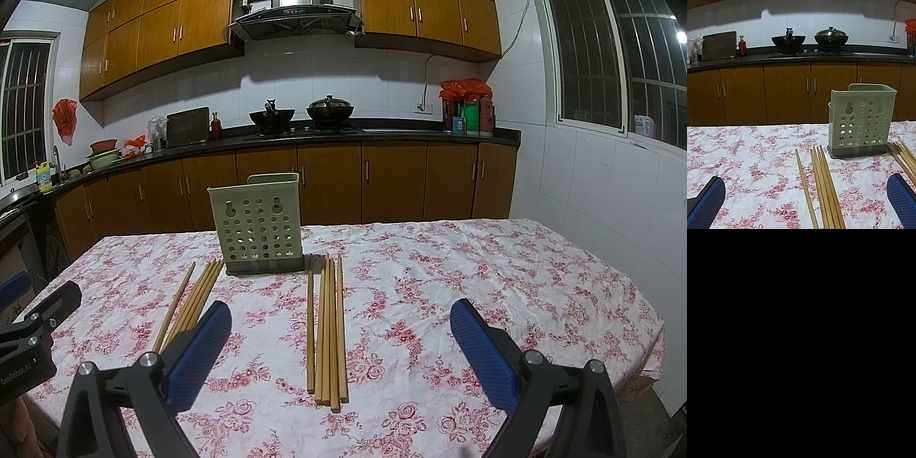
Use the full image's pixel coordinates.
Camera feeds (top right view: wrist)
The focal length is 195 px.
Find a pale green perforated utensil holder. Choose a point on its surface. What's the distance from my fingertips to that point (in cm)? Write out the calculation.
Where the fingertips would meet: at (805, 171), depth ≈ 13.1 cm
Pale green perforated utensil holder: at (860, 121), depth ≈ 37.9 cm
Ahead = object depth − fingertip depth = 37.9 − 13.1 = 24.8 cm
Right of the fingertips ≈ 10.9 cm
Down from the fingertips ≈ -3.4 cm
Distance = √(ahead² + right² + down²) = √(24.8² + 10.9² + (-3.4)²) = 27.3 cm
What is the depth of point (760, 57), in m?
1.628
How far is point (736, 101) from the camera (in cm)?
160.0
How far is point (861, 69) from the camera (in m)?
1.539
